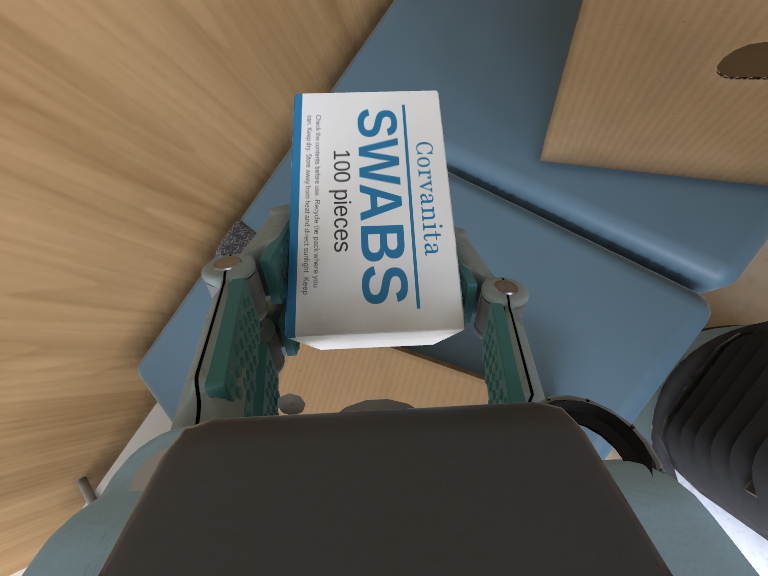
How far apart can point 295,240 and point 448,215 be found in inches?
2.19

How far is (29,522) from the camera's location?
60.5 centimetres

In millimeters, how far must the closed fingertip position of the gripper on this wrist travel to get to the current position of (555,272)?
314

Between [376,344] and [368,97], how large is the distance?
0.344 feet

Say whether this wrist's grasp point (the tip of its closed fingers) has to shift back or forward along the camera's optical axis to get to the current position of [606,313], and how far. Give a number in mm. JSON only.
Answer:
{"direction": "forward", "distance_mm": 207}

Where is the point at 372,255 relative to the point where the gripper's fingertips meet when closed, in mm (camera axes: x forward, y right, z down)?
(-27, 0, -1)

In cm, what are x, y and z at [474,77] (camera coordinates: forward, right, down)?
(45.4, 13.6, -31.5)

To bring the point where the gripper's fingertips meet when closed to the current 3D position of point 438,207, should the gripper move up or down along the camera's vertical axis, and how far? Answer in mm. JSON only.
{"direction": "up", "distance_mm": 19}

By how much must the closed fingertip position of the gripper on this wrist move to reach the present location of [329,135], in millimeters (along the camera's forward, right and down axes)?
(-14, -17, -50)

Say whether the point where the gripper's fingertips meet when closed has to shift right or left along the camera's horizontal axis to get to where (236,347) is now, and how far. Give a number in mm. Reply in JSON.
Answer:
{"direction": "left", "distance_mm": 27}

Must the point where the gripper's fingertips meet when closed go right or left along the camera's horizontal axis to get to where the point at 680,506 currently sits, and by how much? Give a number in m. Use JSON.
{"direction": "right", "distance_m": 0.039}

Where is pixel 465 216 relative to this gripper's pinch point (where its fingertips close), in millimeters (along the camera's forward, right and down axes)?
(282, 116, -88)

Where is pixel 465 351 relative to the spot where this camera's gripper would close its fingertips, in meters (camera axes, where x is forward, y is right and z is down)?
(0.246, 0.106, 0.090)

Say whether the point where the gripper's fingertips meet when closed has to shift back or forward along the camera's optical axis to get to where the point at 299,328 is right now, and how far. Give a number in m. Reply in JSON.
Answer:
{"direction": "back", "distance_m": 0.034}

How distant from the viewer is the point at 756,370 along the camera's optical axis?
0.460 meters

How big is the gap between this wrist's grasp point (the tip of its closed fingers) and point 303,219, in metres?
0.037

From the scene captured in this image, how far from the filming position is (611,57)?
247 mm

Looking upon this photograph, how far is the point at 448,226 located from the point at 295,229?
55 millimetres

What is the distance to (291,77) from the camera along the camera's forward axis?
1.671ft

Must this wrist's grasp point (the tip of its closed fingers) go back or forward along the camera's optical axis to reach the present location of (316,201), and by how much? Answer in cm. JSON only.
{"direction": "back", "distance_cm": 2.1}
